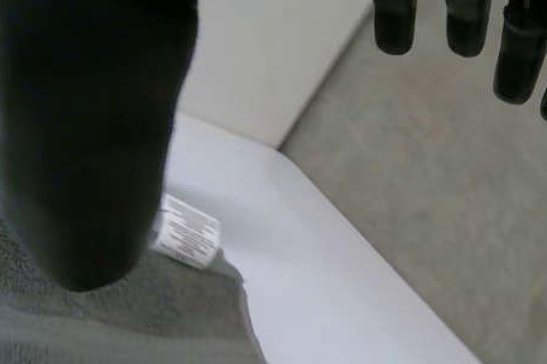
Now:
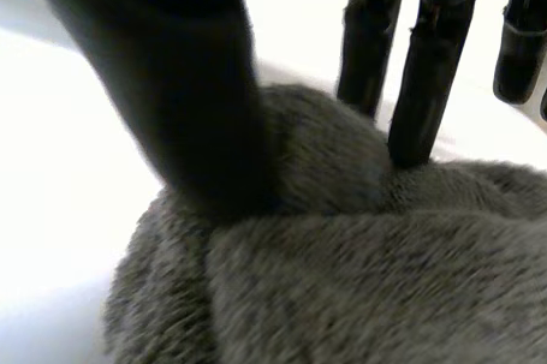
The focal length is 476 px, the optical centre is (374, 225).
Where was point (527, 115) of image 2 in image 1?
[291, 160]
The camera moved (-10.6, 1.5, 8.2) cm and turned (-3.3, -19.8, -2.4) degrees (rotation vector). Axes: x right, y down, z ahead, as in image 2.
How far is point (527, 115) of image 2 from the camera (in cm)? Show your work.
Same point in image 1: (291, 160)
Lens distortion: small
Corrected for the turn = (291, 160) rotated by (3.3, 19.8, 2.4) degrees = (461, 132)
Disparity in x = 461 - 527 = -66 px
Pixels from centre = 461 - 374 = 87 px
Depth = (focal length * move right - pixels from centre * move ahead) / disparity = (476 * (-10.6) - 87 * 8.2) / (-66) = (-5045.6 - 713.4) / (-66) = -5759 / (-66) = 87.3 cm
